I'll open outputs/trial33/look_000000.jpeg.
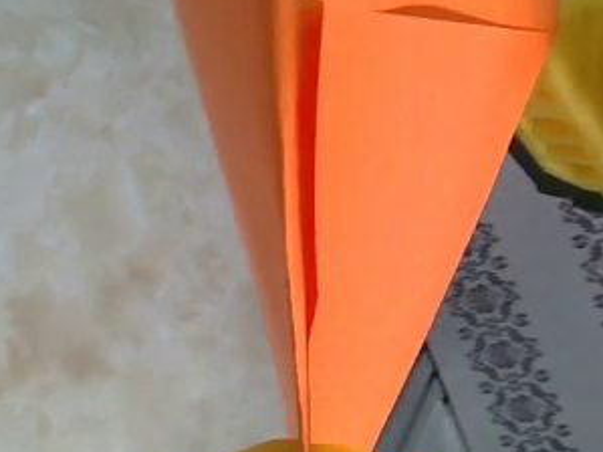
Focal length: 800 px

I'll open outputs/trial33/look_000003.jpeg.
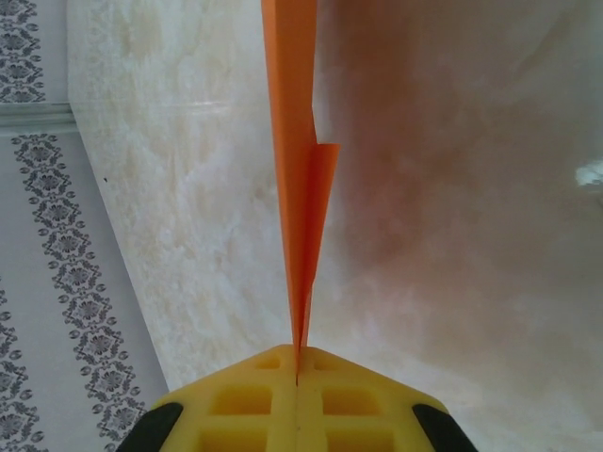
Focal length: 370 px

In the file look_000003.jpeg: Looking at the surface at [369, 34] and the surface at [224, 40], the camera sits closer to the surface at [369, 34].
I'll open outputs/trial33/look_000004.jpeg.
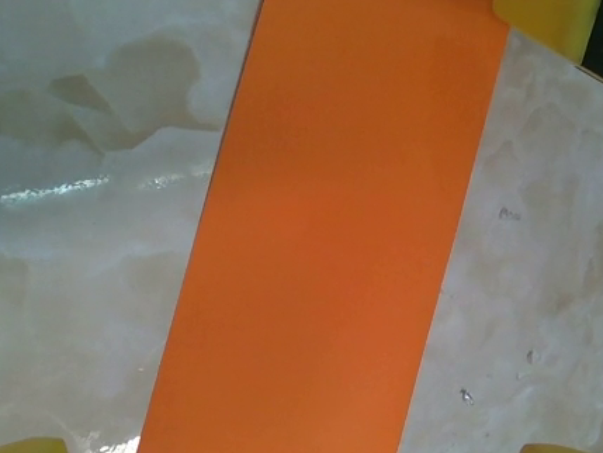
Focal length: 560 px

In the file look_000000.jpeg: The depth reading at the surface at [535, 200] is 73 cm.
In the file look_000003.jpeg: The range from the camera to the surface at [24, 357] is 54 cm.
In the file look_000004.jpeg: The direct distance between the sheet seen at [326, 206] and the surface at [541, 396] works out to 16 cm.
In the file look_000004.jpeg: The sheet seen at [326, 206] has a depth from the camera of 19 cm.
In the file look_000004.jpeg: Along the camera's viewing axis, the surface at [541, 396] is 27 cm out.
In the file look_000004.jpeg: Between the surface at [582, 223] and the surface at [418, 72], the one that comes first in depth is the surface at [418, 72].
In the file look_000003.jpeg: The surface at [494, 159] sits 12 cm from the camera.
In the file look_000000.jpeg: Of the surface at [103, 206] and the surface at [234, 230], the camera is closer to the surface at [103, 206].
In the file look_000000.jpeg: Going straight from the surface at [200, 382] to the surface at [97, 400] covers 9 cm.
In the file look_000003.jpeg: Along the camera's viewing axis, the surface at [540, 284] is 12 cm out.
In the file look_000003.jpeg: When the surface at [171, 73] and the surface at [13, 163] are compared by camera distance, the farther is the surface at [13, 163].
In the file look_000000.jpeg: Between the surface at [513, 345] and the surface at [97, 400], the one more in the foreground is the surface at [97, 400].
